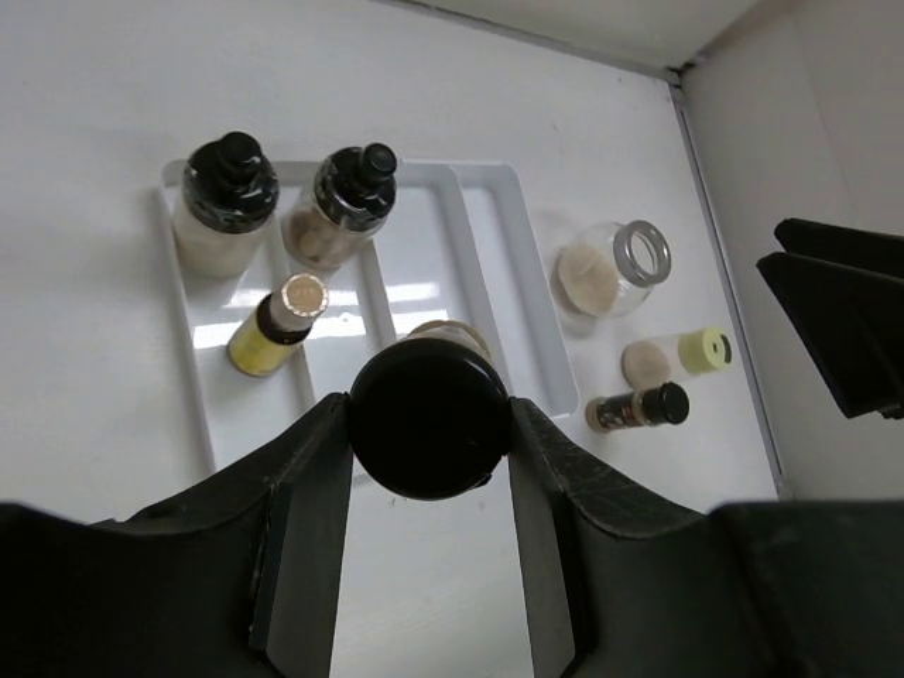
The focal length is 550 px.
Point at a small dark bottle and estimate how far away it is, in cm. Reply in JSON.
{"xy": [660, 406], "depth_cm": 52.5}
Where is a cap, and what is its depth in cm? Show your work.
Pixel: (704, 352)
Edge pixels: (700, 331), (710, 372)
Span in pixels = √((710 - 700)² + (372 - 331)²) = 42 px
True span ≈ 4.4 cm
Distance from the camera = focal length × true span / span in pixels = 550 × 4.4 / 42 = 57.6 cm
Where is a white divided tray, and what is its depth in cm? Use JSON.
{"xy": [454, 254], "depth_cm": 55.4}
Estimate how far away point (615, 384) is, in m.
0.63
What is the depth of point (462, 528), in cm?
49.8
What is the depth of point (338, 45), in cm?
55.0
